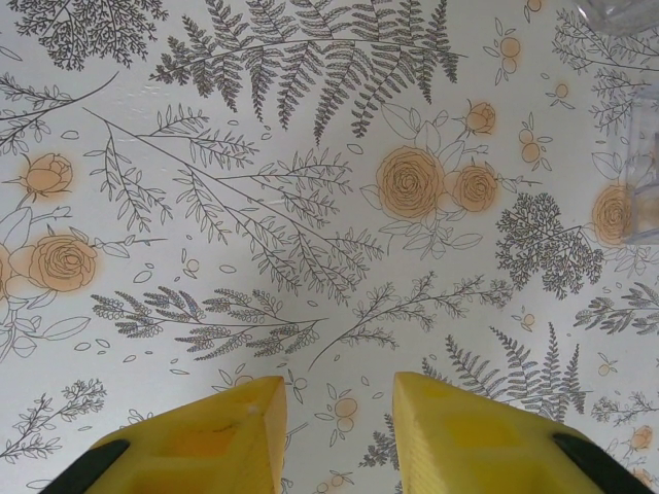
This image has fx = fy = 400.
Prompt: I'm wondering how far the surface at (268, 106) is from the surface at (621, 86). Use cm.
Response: 22 centimetres

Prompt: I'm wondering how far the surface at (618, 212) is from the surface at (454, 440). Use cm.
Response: 26 centimetres

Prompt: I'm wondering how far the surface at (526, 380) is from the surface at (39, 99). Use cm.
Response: 30 centimetres

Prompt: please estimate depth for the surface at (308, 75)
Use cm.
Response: 20 centimetres

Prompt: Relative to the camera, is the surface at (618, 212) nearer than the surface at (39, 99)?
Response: nope

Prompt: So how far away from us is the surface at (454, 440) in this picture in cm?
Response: 7 centimetres

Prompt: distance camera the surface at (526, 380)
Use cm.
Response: 25 centimetres

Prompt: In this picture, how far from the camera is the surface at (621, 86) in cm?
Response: 25 centimetres

